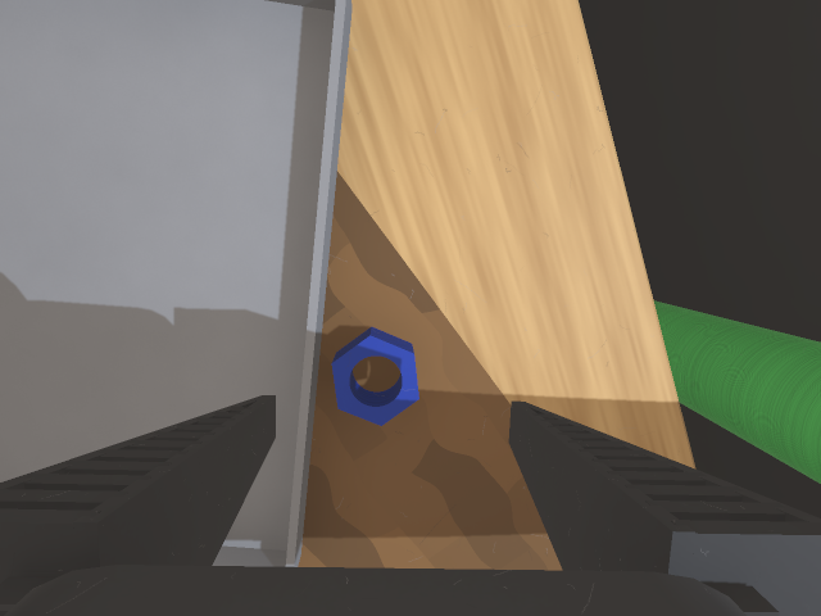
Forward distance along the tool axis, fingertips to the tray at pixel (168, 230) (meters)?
Roughly 0.065 meters.
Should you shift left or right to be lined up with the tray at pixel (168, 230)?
Hmm, left.
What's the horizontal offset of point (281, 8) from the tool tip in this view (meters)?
Roughly 0.049 meters left.
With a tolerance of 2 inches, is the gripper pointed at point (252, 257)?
No
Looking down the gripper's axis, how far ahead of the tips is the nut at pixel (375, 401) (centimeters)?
It's 6.1 centimeters.
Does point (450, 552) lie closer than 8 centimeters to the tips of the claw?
No
